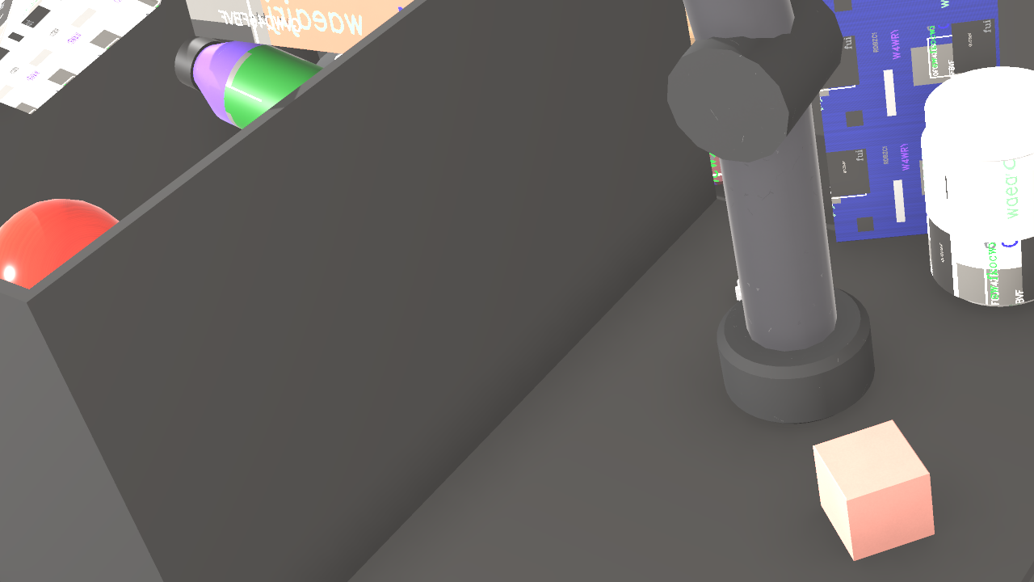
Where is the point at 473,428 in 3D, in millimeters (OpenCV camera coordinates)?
(-21, 66, 780)

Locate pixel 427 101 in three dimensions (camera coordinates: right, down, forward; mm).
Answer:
(-39, -82, 699)

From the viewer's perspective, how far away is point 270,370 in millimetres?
660

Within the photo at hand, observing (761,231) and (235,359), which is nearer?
(235,359)

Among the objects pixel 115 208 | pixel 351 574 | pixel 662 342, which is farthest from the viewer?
pixel 115 208

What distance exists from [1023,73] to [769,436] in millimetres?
210

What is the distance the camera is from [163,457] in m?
0.625

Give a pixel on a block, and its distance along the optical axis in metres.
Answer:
[874, 490], 0.657 metres

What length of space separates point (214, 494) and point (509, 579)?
14.0cm

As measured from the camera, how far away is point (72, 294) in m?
0.573

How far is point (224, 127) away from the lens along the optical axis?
100.3 cm

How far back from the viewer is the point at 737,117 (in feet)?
2.159

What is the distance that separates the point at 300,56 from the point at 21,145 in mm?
214

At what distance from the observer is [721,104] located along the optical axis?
0.658 metres

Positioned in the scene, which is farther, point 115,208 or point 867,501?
point 115,208

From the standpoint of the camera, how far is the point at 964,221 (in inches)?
29.86

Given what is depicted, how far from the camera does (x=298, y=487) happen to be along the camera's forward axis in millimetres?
690

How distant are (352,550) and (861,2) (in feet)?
1.152
